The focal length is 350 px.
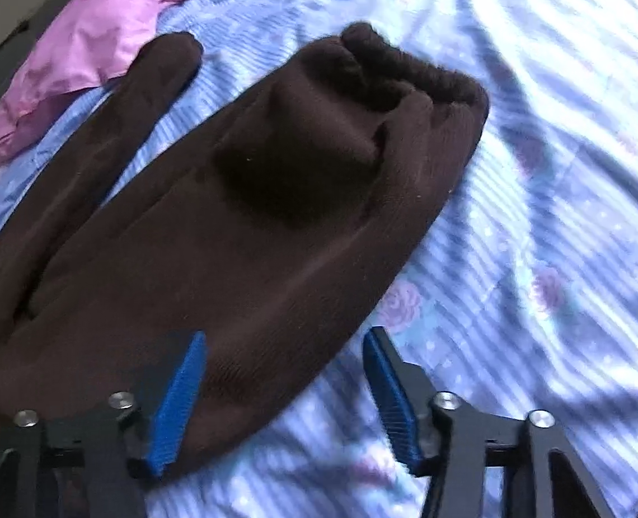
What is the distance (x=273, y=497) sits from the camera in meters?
0.116

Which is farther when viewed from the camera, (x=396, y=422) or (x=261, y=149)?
(x=261, y=149)

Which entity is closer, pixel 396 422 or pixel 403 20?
pixel 396 422

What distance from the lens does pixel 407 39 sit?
0.694ft

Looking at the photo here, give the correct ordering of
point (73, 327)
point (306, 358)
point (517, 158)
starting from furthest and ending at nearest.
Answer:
1. point (73, 327)
2. point (517, 158)
3. point (306, 358)

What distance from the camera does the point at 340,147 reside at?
0.479ft

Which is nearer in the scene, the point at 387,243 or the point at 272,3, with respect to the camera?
the point at 387,243

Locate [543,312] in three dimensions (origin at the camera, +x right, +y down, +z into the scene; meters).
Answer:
(0.090, 0.022, 0.116)

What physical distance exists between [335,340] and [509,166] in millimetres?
117

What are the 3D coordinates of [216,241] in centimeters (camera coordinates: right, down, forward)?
(-5.1, -0.8, 16.7)

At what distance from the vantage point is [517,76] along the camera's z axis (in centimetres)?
16.2

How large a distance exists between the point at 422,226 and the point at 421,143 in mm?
35

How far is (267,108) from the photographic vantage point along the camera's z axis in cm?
16.0

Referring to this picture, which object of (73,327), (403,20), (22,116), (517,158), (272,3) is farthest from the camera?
(22,116)

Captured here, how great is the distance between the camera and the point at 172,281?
0.166 meters

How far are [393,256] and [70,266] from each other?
214mm

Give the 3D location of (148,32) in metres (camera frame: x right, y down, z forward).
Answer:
(-0.254, -0.346, 0.398)

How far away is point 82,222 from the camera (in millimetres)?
230

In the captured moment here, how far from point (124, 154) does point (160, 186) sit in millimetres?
98

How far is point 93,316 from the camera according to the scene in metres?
0.171

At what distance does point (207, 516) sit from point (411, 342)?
118 millimetres

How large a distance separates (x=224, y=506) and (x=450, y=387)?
10.7 centimetres

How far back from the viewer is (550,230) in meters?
0.127
